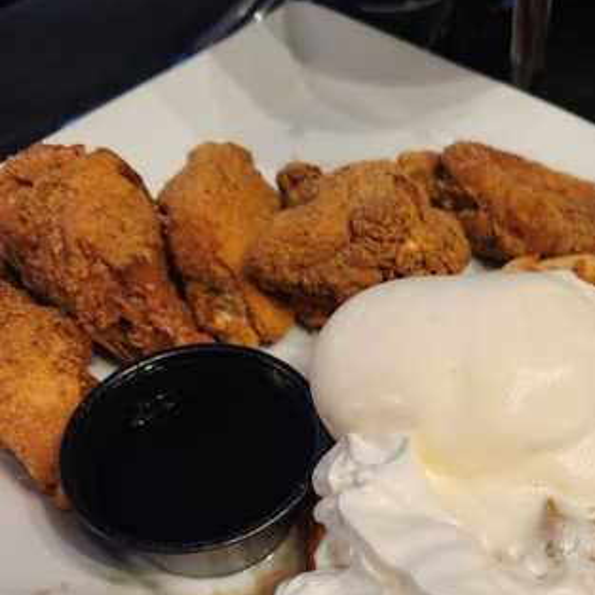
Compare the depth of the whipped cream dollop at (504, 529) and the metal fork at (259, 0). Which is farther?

The metal fork.

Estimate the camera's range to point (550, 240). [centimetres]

45.2 cm.

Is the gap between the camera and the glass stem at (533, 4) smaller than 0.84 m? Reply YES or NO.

YES.

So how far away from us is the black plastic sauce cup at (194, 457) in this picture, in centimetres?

39.1 cm.

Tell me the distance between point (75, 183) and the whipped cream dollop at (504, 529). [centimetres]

15.4 cm.

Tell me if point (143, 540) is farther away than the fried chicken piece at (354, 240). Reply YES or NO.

NO.

